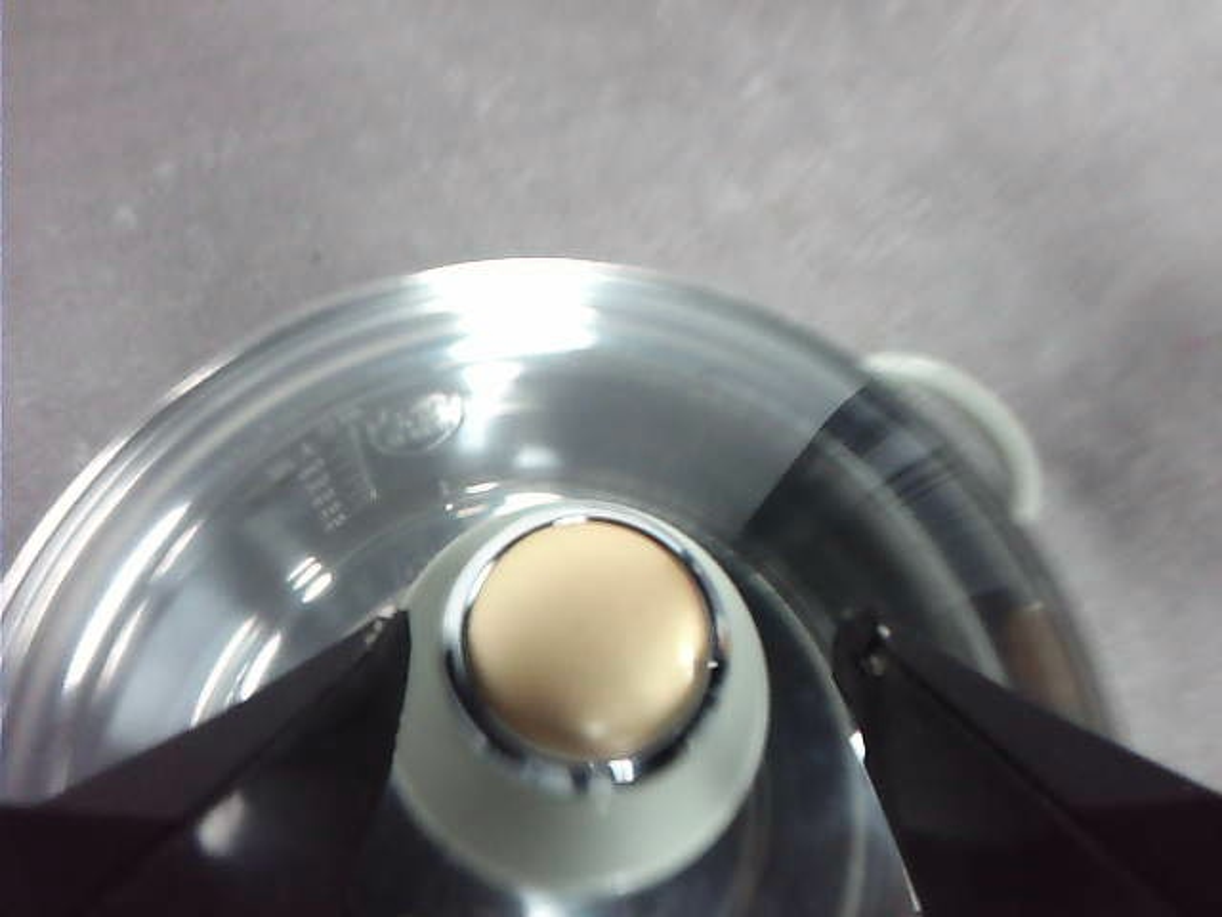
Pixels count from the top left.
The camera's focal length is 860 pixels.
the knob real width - 0.04 m
